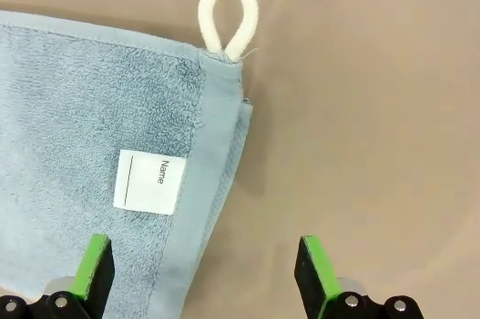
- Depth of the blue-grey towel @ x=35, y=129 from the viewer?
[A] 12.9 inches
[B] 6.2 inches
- B
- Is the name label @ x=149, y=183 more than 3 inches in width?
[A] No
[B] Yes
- A
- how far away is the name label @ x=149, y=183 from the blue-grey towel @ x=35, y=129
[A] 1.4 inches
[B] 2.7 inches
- B
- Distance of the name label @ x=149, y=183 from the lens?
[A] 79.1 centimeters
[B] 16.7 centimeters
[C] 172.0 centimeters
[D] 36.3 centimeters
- B
